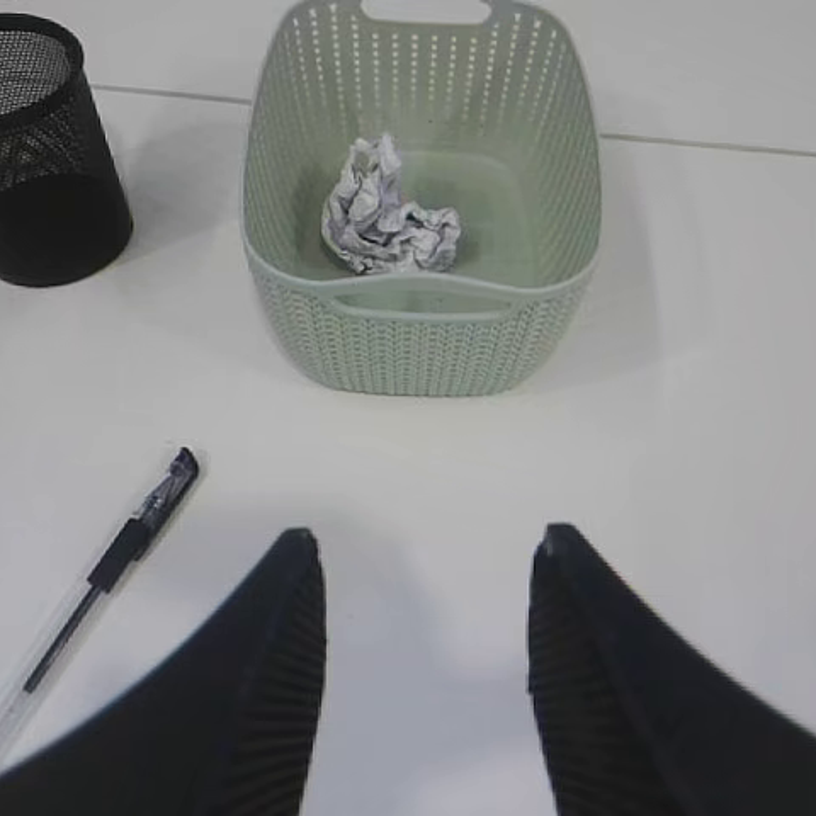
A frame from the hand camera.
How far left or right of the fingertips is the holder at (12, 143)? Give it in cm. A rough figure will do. left 17 centimetres
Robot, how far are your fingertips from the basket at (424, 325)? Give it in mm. 216 millimetres
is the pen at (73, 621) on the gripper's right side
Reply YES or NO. NO
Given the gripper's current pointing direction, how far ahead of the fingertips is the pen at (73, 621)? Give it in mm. 162 millimetres
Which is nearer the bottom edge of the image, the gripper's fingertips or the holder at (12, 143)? the gripper's fingertips
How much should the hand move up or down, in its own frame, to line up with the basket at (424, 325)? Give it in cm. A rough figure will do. down 5 centimetres
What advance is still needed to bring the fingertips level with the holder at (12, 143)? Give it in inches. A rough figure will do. 11 inches
